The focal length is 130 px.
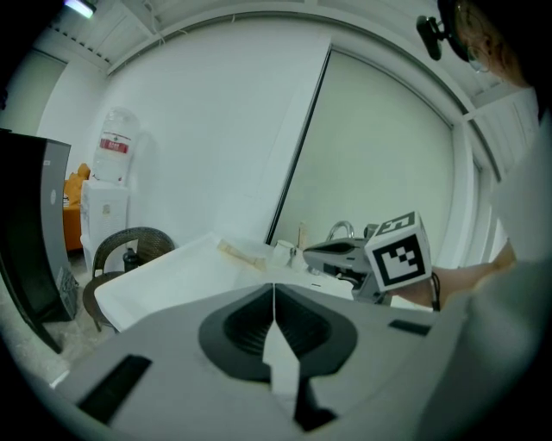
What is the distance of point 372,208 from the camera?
0.701 meters

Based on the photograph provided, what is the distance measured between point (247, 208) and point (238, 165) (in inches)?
7.98

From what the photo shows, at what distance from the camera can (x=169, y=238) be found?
2.036ft

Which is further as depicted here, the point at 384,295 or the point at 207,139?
the point at 207,139

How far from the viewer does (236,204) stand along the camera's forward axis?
58.5 cm

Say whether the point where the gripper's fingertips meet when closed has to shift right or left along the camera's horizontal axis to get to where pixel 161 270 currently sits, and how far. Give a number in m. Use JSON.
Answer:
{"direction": "left", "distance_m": 0.292}

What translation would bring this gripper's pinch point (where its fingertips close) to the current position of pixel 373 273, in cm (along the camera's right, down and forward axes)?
(11.2, 1.3, 2.4)

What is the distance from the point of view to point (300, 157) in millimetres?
699

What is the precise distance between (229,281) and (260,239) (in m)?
0.275

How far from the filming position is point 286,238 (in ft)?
2.442

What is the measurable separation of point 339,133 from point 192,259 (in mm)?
979

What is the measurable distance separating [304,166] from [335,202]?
27.8 centimetres

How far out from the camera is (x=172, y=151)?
57.9 centimetres

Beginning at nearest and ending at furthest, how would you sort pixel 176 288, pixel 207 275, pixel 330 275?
pixel 330 275
pixel 176 288
pixel 207 275

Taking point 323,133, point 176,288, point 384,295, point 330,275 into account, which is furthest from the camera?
point 323,133

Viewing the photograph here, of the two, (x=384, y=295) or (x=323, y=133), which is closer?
(x=384, y=295)

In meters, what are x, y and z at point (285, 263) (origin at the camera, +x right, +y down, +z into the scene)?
(0.039, 0.179, 0.514)

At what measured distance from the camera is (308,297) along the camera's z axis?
7.9 cm

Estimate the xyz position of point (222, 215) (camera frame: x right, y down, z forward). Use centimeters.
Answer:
(-25.5, -2.1, 59.6)

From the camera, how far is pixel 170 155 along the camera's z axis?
0.582 metres

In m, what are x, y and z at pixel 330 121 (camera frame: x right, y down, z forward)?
(0.341, -0.617, 0.665)

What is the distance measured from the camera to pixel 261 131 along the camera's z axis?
1.773 feet

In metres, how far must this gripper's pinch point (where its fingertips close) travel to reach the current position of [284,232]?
0.633

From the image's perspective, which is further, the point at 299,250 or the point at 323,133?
the point at 323,133

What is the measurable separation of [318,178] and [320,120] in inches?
15.31

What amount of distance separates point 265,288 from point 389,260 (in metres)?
0.137

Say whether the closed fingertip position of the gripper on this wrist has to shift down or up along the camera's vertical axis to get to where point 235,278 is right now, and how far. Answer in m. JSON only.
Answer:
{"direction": "down", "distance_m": 0.124}
